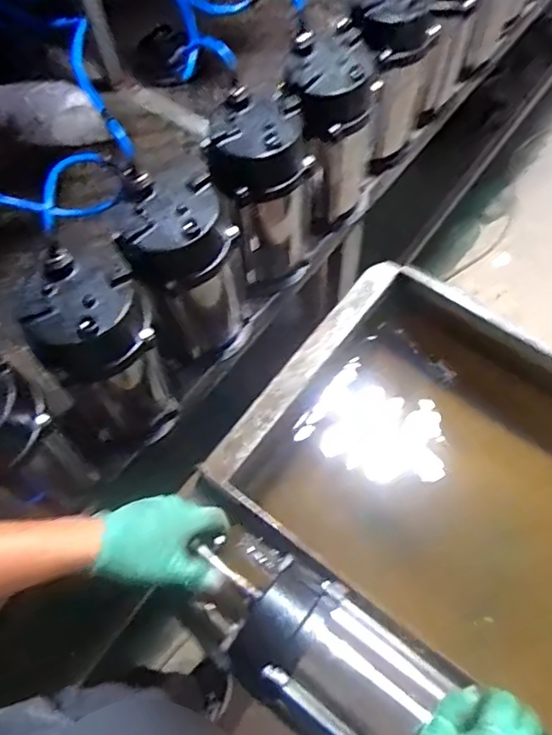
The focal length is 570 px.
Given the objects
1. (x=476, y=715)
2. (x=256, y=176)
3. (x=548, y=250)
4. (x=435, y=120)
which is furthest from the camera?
(x=548, y=250)

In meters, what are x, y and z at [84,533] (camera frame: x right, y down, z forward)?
(-0.177, 0.153, 0.525)

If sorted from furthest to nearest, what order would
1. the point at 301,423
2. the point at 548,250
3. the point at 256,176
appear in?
the point at 548,250 → the point at 301,423 → the point at 256,176

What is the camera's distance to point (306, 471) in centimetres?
88.7

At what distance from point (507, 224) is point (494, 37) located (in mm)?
888

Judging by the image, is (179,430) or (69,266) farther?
(179,430)

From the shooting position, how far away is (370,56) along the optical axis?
712 mm

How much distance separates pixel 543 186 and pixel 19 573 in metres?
1.882

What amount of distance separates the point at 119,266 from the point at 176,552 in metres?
0.293

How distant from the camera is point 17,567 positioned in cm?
49.7

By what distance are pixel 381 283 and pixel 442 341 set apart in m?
0.260

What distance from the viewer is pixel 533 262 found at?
1.763m

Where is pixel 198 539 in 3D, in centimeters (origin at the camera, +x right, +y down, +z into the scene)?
(-7.8, 17.4, 57.5)

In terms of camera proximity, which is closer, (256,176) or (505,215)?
(256,176)

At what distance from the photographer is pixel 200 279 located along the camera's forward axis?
63.2 centimetres

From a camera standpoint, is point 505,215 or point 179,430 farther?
point 505,215

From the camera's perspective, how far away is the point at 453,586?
87.1 centimetres

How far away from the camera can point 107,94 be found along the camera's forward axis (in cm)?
100.8

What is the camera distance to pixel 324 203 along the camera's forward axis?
2.817 ft

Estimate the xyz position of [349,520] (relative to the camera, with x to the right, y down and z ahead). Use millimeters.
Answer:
(116, 243, 903)

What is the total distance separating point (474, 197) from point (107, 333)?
173.1cm

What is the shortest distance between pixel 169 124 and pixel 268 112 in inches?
15.85

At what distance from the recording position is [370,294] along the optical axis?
84.6cm
